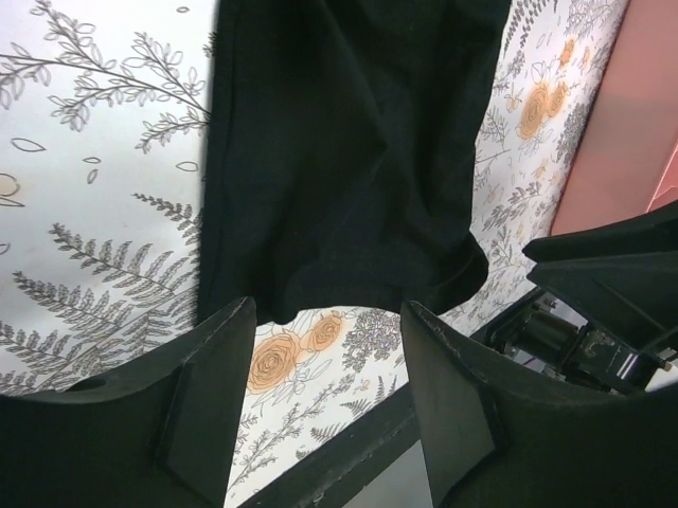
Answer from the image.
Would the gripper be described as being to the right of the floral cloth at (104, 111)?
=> yes
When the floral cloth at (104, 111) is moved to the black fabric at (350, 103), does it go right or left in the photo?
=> right
